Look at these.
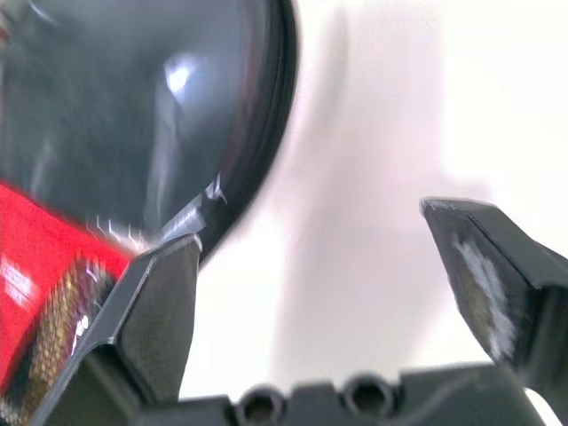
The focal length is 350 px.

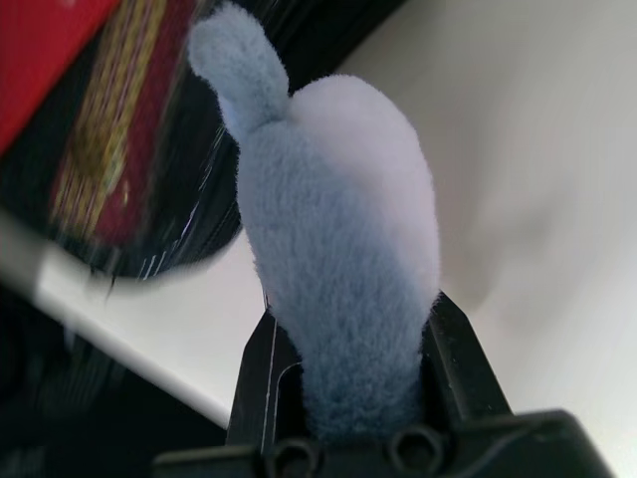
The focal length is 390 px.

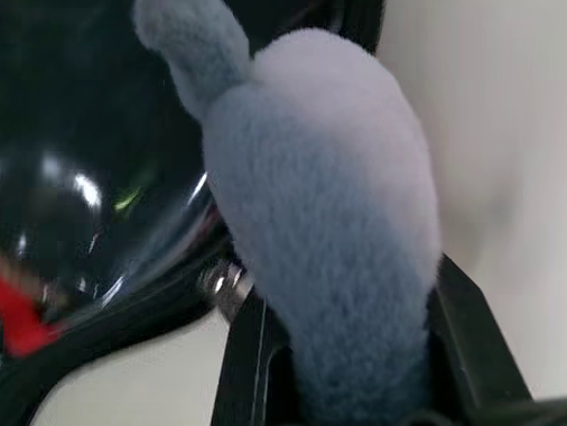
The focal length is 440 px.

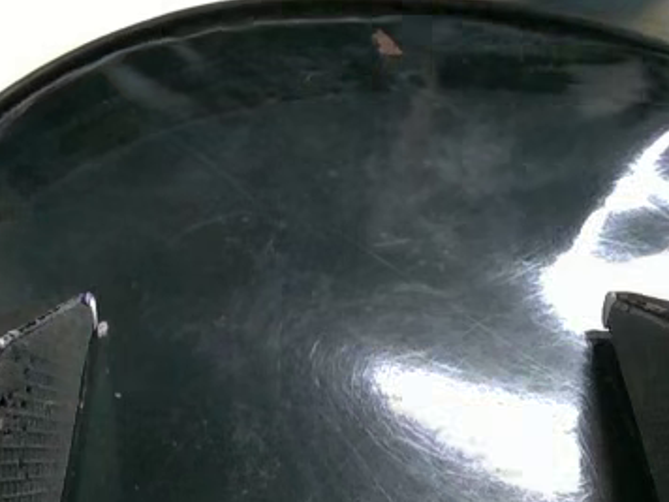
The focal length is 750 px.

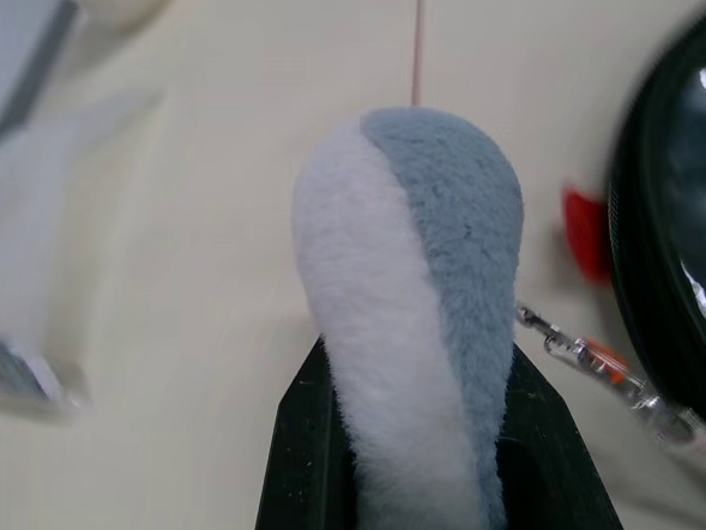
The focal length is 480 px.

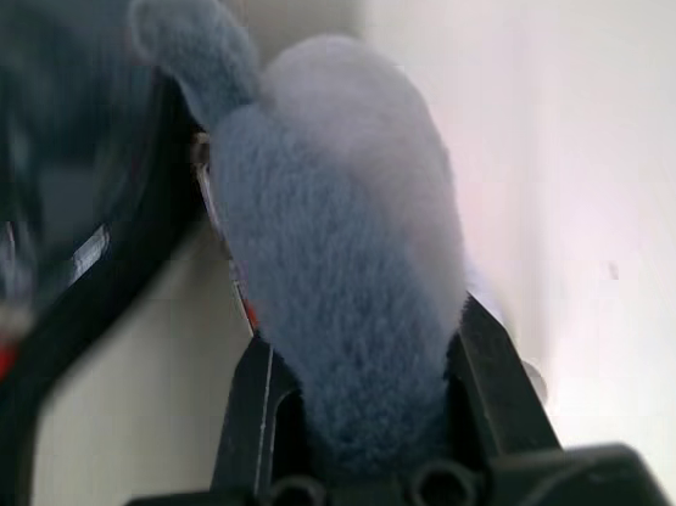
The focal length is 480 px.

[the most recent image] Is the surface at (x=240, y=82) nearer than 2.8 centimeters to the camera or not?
No.
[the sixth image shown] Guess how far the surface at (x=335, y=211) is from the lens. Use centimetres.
6.0
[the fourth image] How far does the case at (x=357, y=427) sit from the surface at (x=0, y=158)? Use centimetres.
7.3
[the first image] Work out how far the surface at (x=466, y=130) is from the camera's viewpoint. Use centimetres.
12.3
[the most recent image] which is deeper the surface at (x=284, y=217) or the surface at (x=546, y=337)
surface at (x=546, y=337)
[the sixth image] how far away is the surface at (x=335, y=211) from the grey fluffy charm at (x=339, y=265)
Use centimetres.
0.7
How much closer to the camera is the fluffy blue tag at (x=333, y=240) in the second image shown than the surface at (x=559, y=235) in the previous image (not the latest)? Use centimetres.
8.0
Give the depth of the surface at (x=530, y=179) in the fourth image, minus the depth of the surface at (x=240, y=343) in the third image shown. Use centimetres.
5.9
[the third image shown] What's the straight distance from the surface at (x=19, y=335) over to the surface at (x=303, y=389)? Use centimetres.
10.7
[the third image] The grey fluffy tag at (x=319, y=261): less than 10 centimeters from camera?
Yes.
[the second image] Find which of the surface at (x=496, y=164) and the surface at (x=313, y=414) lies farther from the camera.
surface at (x=496, y=164)
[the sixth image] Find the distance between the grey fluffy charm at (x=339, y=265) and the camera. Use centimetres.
5.9
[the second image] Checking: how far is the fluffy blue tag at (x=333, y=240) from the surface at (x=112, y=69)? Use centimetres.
11.0
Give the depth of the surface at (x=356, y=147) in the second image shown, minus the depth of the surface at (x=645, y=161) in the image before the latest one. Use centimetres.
-5.9
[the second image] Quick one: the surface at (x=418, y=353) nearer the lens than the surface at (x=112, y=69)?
Yes.
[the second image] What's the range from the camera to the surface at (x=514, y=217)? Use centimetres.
11.3
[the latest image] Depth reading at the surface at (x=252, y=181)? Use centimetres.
6.2
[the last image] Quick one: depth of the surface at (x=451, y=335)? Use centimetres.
6.5
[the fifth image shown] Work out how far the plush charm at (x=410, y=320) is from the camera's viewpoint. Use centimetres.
6.0
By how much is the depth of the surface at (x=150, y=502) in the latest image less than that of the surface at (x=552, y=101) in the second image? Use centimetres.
5.3
